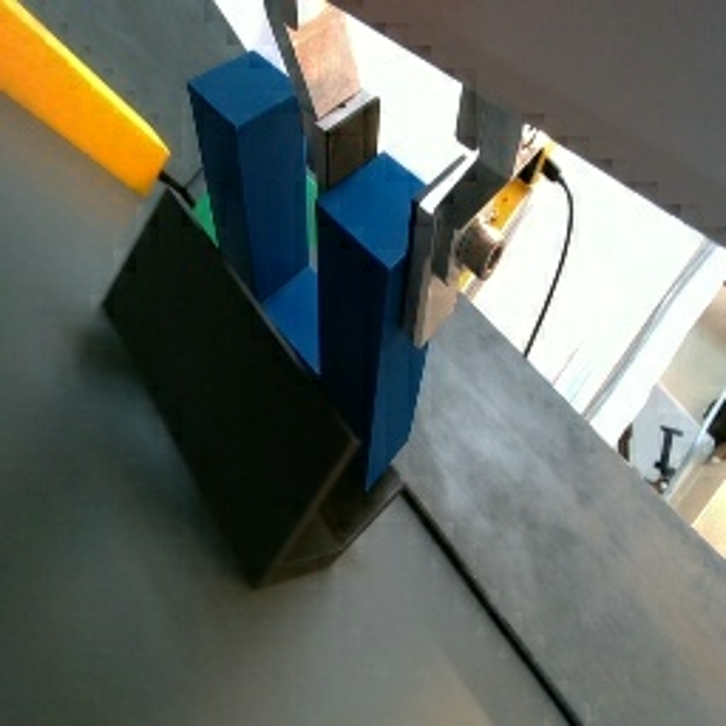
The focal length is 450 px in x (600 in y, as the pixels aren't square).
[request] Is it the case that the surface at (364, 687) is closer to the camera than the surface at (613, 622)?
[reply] yep
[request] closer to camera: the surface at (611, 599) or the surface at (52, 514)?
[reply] surface at (52, 514)
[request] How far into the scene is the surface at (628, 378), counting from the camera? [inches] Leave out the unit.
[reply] 19.0
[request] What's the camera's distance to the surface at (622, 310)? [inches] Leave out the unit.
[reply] 19.5
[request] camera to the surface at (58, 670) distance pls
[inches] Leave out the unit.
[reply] 3.2
